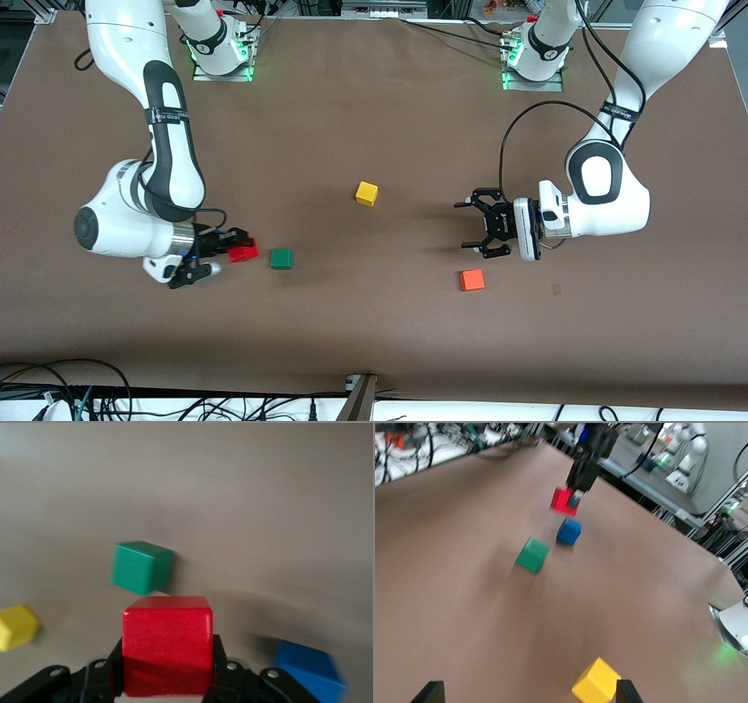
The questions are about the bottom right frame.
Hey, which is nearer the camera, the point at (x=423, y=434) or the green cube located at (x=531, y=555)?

The green cube located at (x=531, y=555)

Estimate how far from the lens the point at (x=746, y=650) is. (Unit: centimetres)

87.2 cm

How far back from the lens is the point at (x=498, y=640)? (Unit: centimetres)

44.3 cm

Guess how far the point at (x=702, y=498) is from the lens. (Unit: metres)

2.283 m

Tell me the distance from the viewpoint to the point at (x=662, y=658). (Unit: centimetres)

63.0 cm

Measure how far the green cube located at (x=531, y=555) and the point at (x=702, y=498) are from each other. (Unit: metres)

2.096 m

